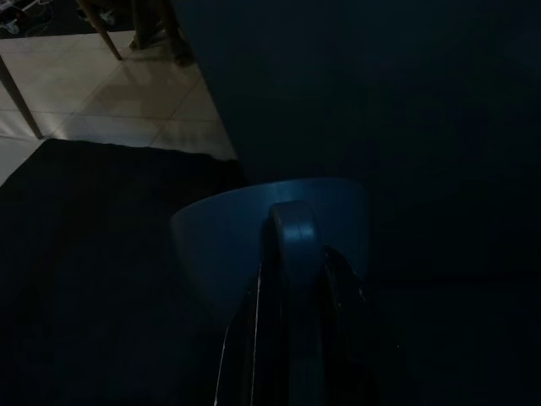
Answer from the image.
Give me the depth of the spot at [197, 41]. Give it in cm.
about 38.6 centimetres
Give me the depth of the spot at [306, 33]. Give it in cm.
about 37.6 centimetres
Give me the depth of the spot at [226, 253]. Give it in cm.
about 11.4 centimetres
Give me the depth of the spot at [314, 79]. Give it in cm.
about 42.1 centimetres
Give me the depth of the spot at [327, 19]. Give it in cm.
about 36.1 centimetres
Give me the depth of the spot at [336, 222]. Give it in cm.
about 12.5 centimetres
